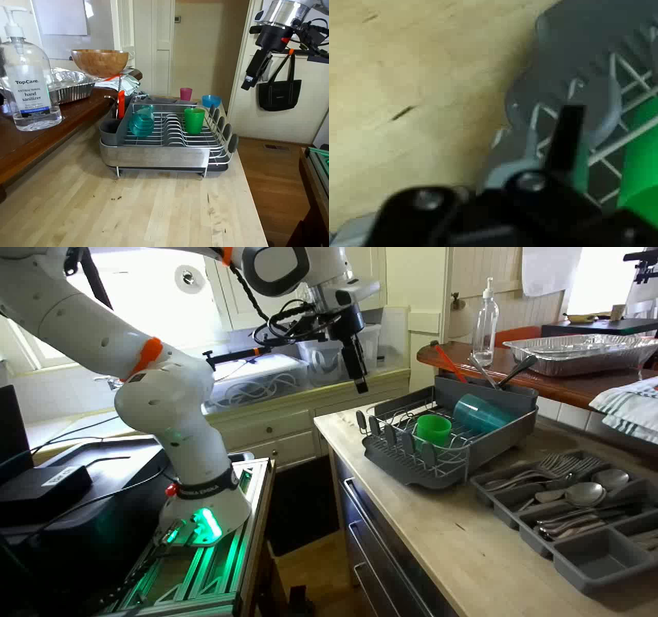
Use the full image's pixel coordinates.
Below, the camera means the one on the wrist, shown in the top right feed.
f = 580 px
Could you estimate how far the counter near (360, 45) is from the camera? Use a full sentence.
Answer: The estimated depth of the counter near (360, 45) from the camera is 43.5cm.
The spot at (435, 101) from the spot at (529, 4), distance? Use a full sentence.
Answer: The vector from the spot at (435, 101) to the spot at (529, 4) has a length of 11.0cm.
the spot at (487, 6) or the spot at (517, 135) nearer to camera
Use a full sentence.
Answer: Of the spot at (487, 6) and the spot at (517, 135), the camera is closer to the spot at (517, 135).
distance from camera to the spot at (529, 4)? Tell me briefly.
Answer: The camera is separated from the spot at (529, 4) by 40.1cm.
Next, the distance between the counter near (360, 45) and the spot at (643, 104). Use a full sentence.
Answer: The estimated distance from the spot at (643, 104) to the counter near (360, 45) is 20.3cm.
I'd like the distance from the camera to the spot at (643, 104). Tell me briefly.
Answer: The spot at (643, 104) sits 38.8cm from the camera.
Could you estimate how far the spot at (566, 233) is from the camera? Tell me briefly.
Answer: The camera is separated from the spot at (566, 233) by 9.6cm.
